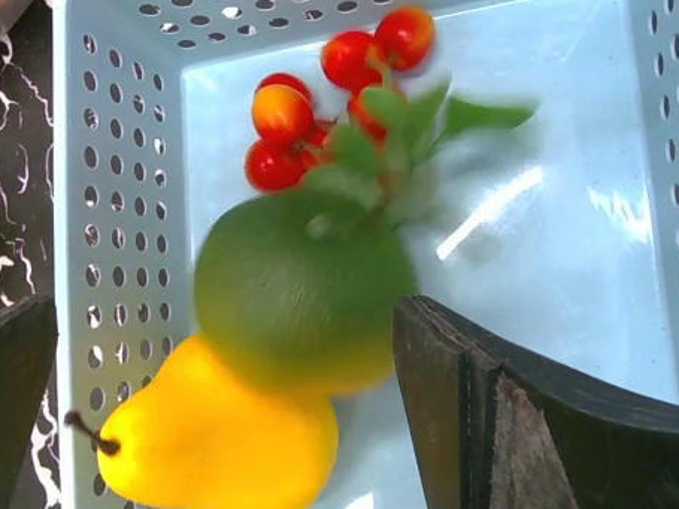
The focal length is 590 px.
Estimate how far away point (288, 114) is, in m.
0.227
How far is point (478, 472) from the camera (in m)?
0.098
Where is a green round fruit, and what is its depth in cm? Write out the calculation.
Position in the image: (300, 282)
Endpoints: (273, 387), (330, 194)
Apparent size = √((330 - 273)² + (387 - 194)²) = 201 px
Physical size ≈ 6.5 cm
Distance from the camera = focal length × physical size / apparent size = 590 × 6.5 / 201 = 19.1 cm
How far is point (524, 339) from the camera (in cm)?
22.3
